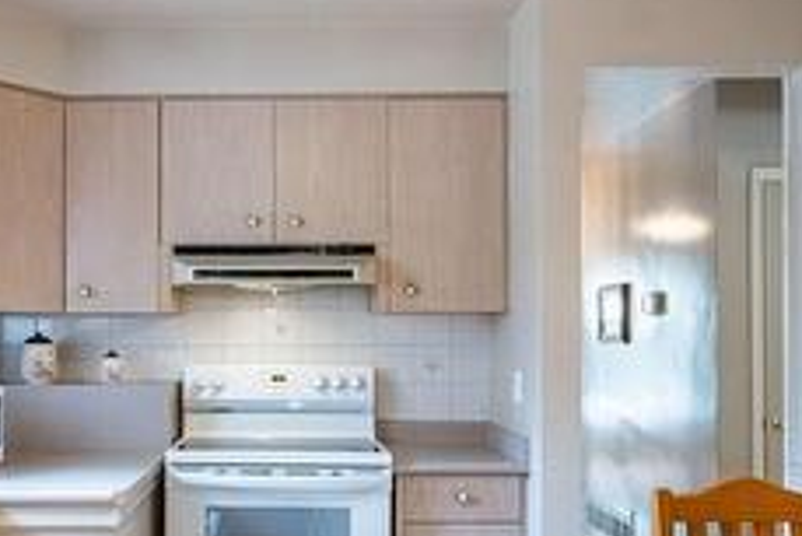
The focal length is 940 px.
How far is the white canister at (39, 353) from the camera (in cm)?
360.0
